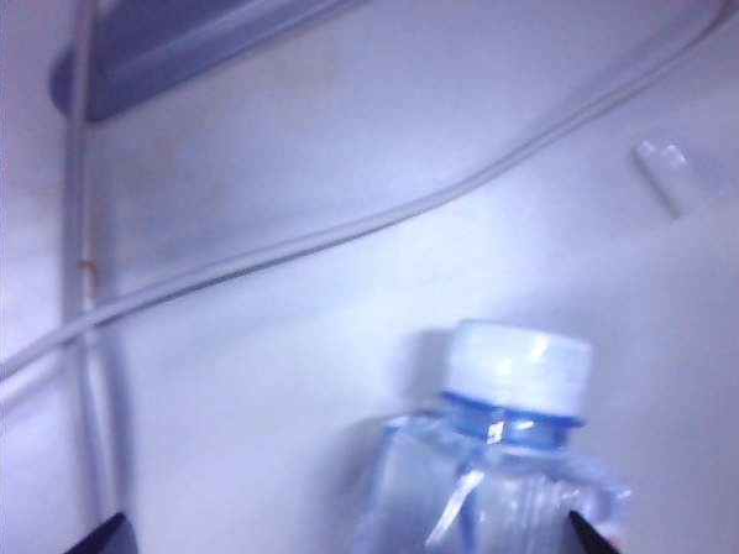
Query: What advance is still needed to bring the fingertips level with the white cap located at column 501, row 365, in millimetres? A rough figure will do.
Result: approx. 34 mm
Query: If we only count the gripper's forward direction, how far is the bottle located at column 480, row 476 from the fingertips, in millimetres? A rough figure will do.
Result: approx. 19 mm
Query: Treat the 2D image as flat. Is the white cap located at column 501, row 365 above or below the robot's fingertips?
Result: above
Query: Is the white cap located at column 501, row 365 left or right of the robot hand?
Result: right
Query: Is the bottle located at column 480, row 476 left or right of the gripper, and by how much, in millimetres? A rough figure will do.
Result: 25 mm to the right
